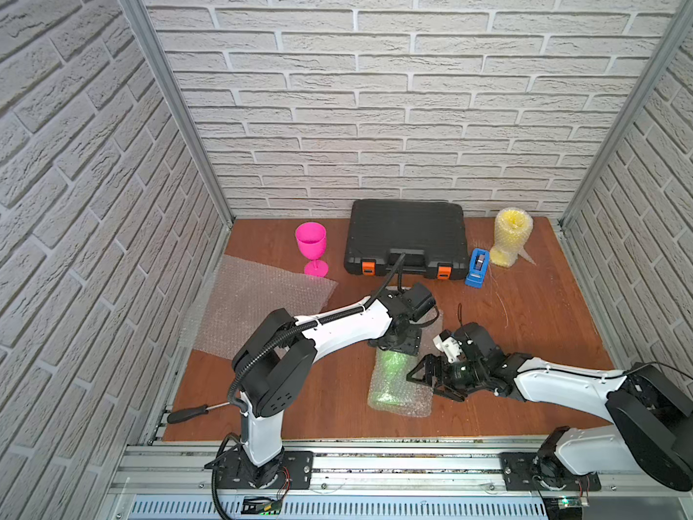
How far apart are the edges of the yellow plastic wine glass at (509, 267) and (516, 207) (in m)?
0.19
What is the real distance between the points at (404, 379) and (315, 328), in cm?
39.0
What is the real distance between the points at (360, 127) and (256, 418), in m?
0.79
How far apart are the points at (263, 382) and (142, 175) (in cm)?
61.7
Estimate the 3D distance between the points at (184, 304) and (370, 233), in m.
0.58
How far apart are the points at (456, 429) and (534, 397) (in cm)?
27.4
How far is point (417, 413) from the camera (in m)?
0.82
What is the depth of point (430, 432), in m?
0.81
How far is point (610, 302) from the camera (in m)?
1.03
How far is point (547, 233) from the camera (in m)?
1.21
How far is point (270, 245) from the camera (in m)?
1.16
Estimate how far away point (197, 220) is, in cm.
106.9
